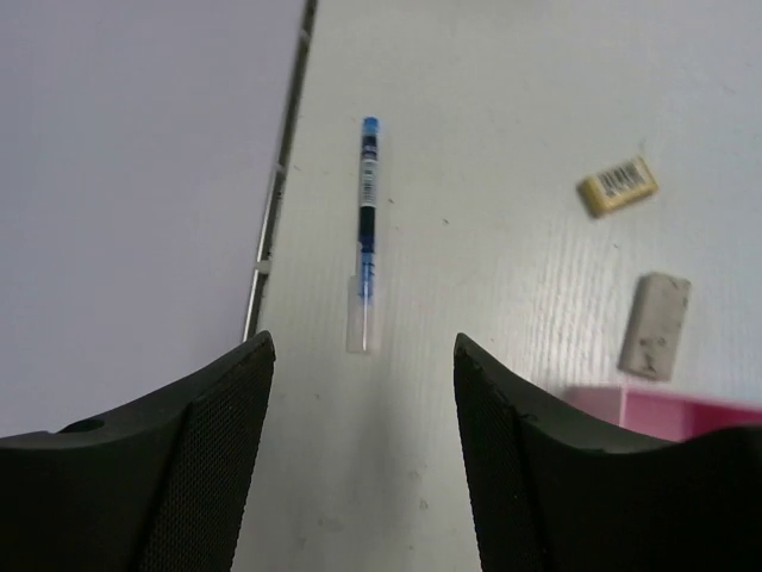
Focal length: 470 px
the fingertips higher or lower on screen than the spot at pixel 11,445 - Higher.
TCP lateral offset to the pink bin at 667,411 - 0.152 m right.
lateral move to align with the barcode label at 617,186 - 0.134 m right.
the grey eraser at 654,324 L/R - Right.
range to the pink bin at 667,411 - 0.236 m.
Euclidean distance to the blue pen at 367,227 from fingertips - 0.134 m.
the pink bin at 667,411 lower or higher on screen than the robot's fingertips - Lower.
